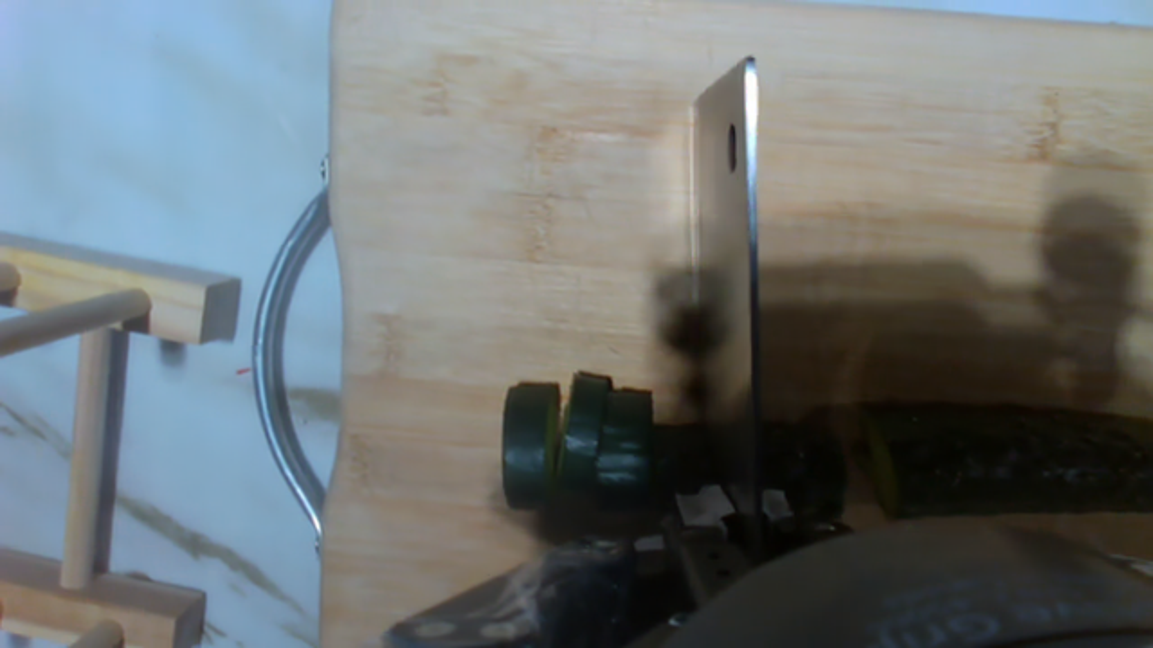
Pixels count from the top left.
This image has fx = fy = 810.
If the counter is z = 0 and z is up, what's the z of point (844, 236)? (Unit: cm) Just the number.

1.8

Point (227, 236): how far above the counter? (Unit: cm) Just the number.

0.0

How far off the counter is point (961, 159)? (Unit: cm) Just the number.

1.8

